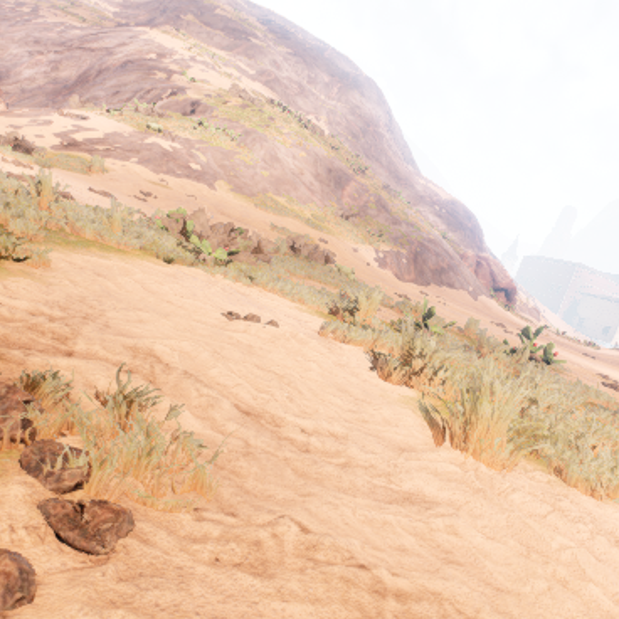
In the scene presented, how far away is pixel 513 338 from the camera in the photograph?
43.1 ft

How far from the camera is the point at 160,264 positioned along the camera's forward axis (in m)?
5.30

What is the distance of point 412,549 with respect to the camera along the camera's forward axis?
1.47 meters

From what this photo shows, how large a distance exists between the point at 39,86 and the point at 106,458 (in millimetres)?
37753

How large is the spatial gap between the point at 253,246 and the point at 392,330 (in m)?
2.27

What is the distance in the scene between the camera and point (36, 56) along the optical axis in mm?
36021

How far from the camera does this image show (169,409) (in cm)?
189

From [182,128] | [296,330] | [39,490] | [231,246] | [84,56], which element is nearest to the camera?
[39,490]

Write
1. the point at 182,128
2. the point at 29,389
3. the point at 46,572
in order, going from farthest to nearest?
the point at 182,128 → the point at 29,389 → the point at 46,572

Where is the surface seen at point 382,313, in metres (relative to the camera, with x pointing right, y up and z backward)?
(1.13, -0.08, -8.00)

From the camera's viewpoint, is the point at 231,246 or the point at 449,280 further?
the point at 449,280

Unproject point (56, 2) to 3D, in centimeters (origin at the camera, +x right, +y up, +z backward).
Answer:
(-2017, 2491, -4935)

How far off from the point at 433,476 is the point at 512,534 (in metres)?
0.35

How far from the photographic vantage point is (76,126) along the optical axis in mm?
17852

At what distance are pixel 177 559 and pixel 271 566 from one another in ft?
0.68

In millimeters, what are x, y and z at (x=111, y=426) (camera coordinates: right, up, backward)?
(-549, -340, -1611)

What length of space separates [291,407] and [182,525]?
1103 mm

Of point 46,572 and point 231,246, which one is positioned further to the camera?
point 231,246

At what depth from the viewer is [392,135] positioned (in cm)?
6466

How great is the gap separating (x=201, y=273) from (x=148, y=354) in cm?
318

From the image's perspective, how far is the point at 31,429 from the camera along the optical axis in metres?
1.45

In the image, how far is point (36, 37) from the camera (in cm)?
3742

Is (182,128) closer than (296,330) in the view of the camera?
No
